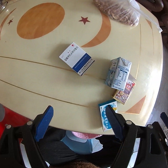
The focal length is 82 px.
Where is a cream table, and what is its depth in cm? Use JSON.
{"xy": [33, 74], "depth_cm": 23.5}
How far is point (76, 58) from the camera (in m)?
0.216
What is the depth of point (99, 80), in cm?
25.2
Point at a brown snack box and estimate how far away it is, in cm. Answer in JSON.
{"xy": [123, 93], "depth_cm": 24.2}
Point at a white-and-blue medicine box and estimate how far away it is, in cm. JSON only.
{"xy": [76, 58], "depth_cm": 21.6}
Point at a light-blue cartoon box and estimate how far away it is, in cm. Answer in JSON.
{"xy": [102, 115], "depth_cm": 24.9}
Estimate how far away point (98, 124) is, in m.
0.279
